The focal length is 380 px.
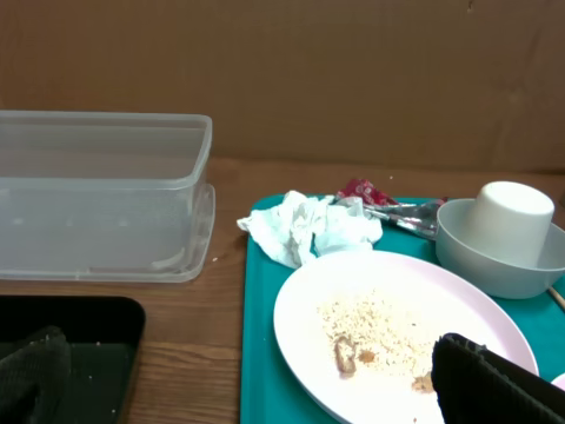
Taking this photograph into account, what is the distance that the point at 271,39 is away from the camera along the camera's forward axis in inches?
20.14

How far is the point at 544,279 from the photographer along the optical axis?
1.097 feet

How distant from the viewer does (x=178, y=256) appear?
14.06 inches

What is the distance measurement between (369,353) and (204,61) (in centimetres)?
43.4

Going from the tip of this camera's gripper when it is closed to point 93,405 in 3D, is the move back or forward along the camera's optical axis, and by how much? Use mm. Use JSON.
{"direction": "forward", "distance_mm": 146}

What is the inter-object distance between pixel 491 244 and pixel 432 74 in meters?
0.296

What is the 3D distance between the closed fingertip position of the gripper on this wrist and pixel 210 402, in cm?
18.9

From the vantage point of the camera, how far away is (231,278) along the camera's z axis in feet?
1.193

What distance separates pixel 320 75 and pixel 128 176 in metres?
0.295

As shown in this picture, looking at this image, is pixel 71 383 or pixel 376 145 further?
pixel 376 145

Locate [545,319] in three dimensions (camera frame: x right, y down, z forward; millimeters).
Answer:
(227, 93, 346)

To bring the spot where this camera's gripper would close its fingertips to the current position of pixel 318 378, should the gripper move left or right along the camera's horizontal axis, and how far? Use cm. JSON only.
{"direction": "right", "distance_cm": 3.3}

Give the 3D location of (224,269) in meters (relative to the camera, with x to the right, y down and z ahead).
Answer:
(-0.058, 0.056, 0.375)

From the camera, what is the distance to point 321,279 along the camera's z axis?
345mm

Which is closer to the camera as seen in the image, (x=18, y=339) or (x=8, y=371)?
(x=8, y=371)

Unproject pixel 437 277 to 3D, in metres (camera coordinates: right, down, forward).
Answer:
(0.136, 0.058, 0.347)

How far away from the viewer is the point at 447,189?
0.560 m

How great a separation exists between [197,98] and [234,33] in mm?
106

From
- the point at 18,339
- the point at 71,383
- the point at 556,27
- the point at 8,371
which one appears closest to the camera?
the point at 8,371

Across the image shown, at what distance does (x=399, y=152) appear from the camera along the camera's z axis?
0.607 m

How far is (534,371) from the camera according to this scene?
26.9 cm

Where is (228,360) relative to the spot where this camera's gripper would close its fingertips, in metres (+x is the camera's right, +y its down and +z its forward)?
(-0.032, 0.078, 0.189)

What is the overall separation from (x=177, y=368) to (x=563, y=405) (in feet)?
0.844

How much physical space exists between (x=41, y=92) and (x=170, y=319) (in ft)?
1.443

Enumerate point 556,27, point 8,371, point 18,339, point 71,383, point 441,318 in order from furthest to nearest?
point 556,27 → point 441,318 → point 18,339 → point 71,383 → point 8,371

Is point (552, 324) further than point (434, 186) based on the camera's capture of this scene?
No

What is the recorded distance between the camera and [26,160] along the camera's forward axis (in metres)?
0.461
